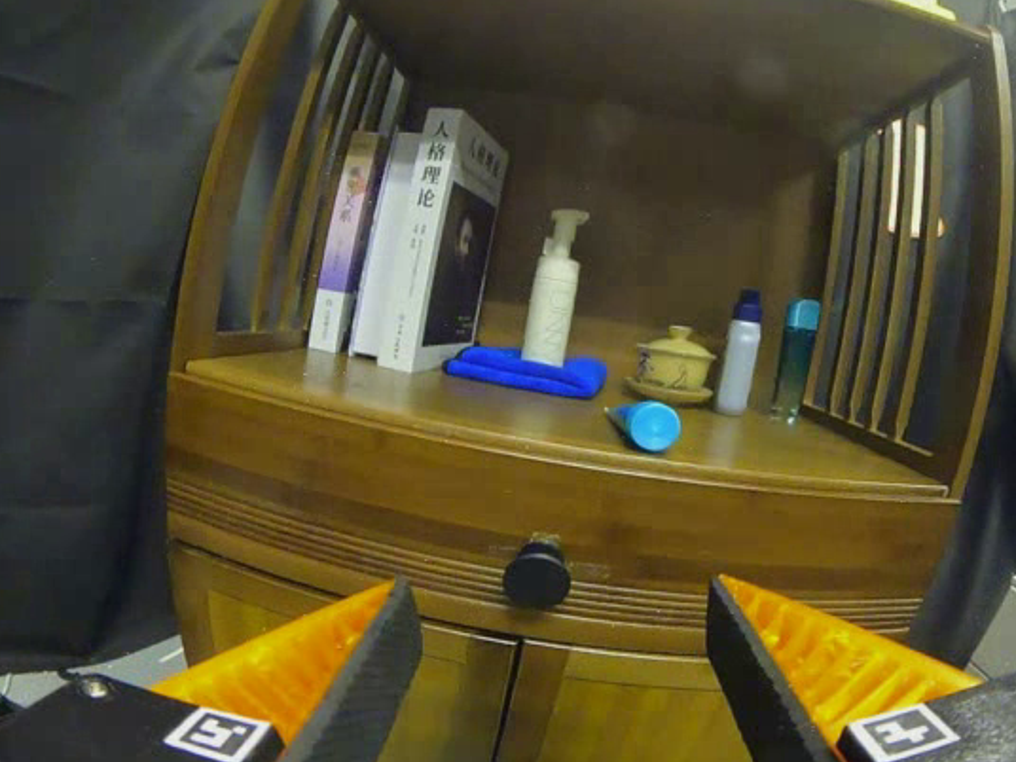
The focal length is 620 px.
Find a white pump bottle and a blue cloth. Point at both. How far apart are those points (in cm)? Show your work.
White pump bottle: at (558, 270), depth ≈ 61.5 cm
Blue cloth: at (491, 364), depth ≈ 56.8 cm
Difference across the image ≈ 12.1 cm
Depth difference = 61.5 − 56.8 = 4.7 cm
Straight-line distance = √(difference across the image² + depth difference²) = √(12.1² + 4.7²) = 13.0 cm
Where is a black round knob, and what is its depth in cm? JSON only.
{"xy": [533, 573], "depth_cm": 30.6}
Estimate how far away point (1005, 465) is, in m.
1.014
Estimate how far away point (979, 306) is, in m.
0.361
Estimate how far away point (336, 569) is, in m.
0.349
